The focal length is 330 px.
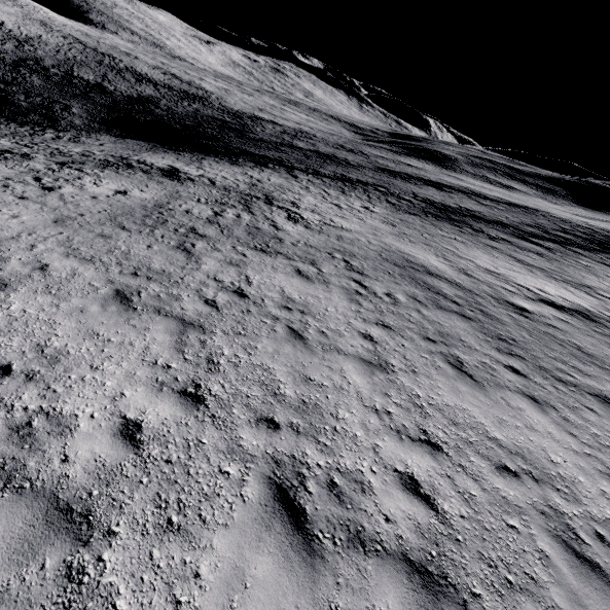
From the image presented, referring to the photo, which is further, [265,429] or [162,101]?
[162,101]

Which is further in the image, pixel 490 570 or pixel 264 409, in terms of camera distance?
pixel 264 409

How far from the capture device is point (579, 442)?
22.3 feet

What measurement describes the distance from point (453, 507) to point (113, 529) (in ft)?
14.4

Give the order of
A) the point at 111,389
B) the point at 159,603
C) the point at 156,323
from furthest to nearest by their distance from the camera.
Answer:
the point at 156,323 → the point at 111,389 → the point at 159,603

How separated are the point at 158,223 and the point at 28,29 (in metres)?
105

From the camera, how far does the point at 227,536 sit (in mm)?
3681

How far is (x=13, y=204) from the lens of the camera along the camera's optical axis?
11.5m

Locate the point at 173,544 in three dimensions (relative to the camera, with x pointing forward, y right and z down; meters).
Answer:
(3.48, -1.41, 2.56)

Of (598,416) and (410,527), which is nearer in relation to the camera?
(410,527)

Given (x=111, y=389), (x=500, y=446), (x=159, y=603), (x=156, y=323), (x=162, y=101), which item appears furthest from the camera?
(x=162, y=101)

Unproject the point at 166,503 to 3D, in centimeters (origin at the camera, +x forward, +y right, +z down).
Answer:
(382, -163, 233)

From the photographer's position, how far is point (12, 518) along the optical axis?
131 inches

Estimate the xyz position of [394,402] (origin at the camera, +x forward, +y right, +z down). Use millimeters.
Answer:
(6505, 1769, 1935)

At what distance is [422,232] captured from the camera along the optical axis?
23.7m

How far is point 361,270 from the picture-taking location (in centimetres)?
1350

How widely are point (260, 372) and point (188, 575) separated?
338 cm

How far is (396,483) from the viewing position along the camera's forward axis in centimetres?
484

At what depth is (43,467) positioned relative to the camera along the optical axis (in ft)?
12.6

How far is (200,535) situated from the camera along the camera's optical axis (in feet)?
11.9

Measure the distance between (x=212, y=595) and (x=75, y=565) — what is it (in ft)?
4.43

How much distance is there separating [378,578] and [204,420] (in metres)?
3.02

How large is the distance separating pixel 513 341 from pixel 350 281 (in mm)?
5657
